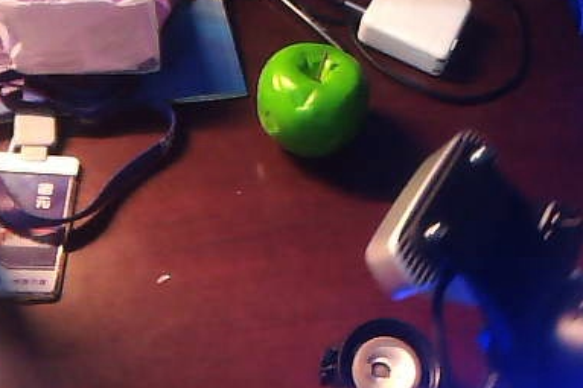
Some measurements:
If the image were flipped so that up becomes down, which side of the green apple would the white charger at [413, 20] be on, left or right? right
A crop window is centered on the white charger. To re-center it on the green apple, which way should it slide, left or right? left
